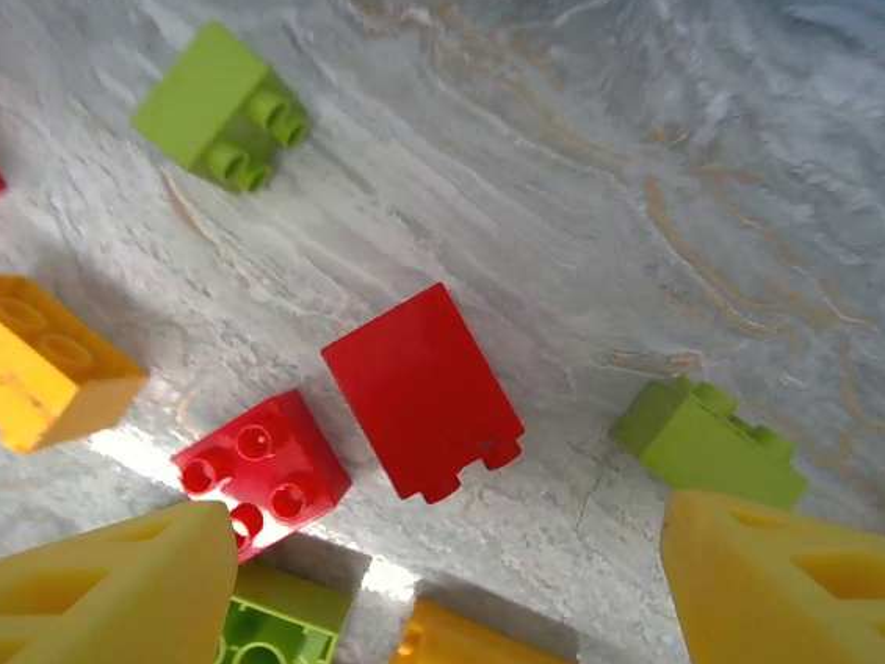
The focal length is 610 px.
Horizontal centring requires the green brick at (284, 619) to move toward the right.
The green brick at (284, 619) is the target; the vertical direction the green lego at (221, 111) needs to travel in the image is down.
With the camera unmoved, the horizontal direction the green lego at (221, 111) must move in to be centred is right.
